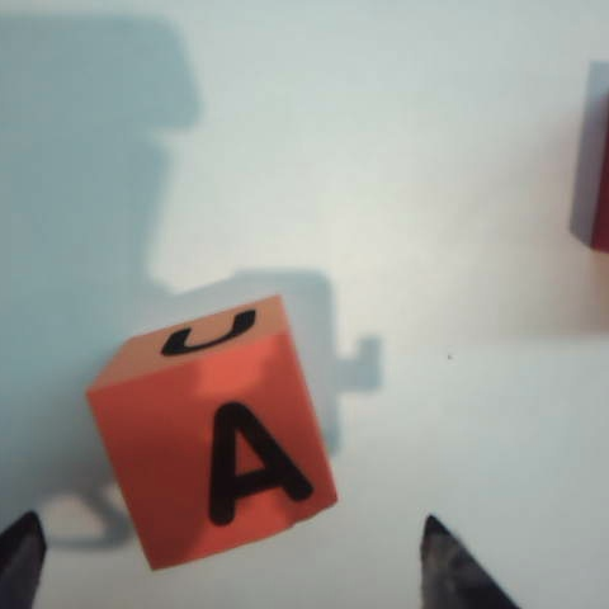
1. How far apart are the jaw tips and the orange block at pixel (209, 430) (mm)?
Around 51 mm, I'd say.
